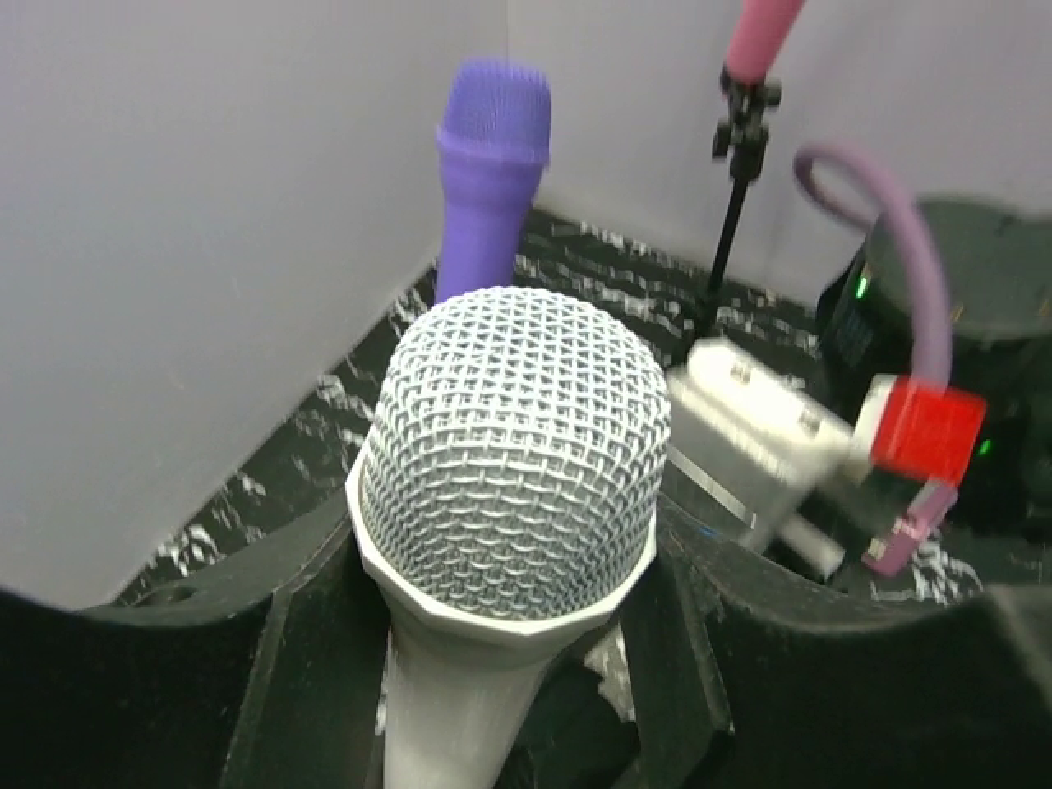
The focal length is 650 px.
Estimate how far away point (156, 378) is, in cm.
54.2
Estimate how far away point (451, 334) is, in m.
0.094
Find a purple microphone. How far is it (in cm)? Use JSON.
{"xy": [490, 165], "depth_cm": 25.8}
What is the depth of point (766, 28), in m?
0.385
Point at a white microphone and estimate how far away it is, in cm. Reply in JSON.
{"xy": [510, 493], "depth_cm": 8.6}
